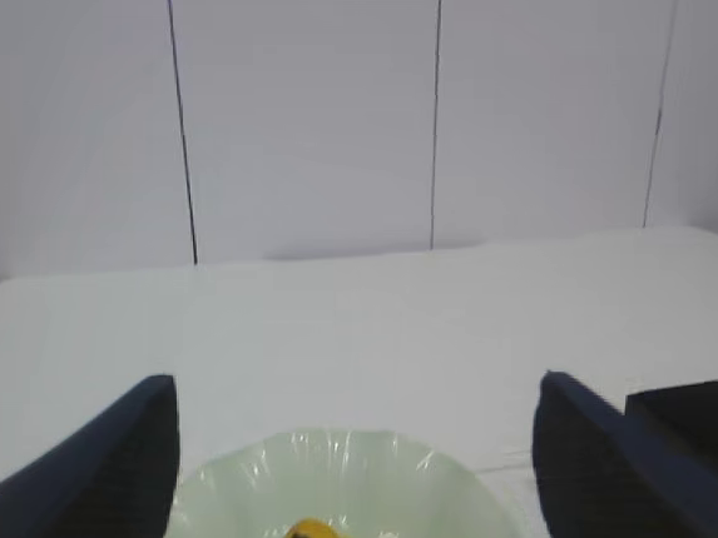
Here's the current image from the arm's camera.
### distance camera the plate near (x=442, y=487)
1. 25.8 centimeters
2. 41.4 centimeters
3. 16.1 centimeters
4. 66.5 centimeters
2. 41.4 centimeters

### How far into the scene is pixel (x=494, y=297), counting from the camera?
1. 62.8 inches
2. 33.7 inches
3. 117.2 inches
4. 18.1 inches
2. 33.7 inches

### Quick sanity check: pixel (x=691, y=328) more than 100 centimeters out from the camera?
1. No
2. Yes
1. No

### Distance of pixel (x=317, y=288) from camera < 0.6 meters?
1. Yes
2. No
2. No

